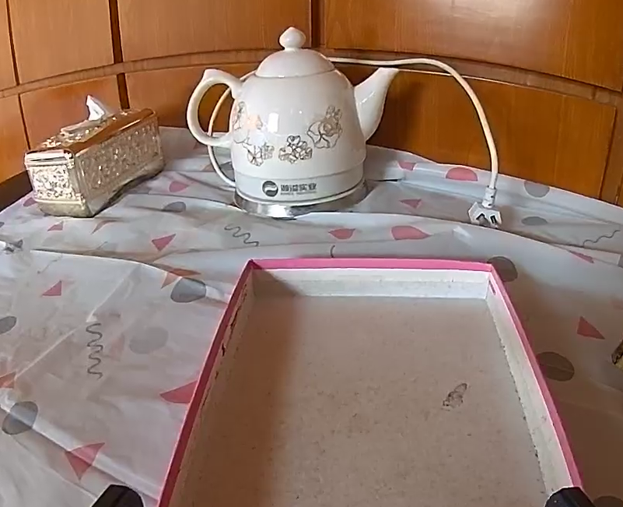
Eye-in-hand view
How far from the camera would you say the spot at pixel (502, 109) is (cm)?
It's 50.9 cm away.

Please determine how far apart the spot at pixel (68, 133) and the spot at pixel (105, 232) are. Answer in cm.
The distance is about 17.5 cm.

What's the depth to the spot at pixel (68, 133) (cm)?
About 56.4 cm from the camera.

